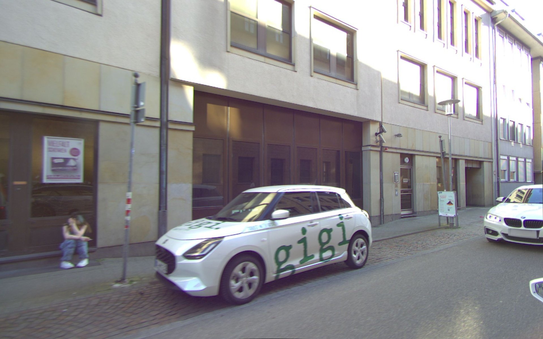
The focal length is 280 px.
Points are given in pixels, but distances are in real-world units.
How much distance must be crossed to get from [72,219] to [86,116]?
199 centimetres

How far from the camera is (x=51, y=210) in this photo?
5.43m

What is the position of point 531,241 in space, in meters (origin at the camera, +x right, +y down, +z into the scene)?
(6.12, 1.60, 6.60)

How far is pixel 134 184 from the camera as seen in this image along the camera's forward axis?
624cm

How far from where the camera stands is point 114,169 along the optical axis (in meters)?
5.98

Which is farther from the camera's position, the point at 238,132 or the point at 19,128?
the point at 238,132

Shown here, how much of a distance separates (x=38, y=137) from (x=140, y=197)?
7.04 ft

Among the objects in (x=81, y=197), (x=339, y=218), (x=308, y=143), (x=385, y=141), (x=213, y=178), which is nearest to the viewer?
(x=339, y=218)

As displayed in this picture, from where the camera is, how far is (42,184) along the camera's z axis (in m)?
5.30

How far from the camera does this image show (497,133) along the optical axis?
750 inches

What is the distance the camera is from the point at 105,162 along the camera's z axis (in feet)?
19.2

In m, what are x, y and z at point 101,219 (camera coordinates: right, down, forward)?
(-3.59, 0.97, 5.79)

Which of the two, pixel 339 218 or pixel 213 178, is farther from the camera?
pixel 213 178

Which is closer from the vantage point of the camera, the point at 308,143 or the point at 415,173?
the point at 308,143

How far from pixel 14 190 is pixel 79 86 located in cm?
221

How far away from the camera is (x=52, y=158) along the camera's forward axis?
214 inches

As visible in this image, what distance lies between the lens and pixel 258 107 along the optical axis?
8.60 metres

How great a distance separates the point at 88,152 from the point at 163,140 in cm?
157

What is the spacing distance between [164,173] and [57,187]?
2.07 meters

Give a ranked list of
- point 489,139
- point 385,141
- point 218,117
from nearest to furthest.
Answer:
point 218,117, point 385,141, point 489,139

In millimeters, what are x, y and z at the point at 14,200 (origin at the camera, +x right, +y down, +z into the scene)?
(-4729, 502, 5079)

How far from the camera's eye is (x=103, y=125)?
587 centimetres

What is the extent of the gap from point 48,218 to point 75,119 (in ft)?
6.35
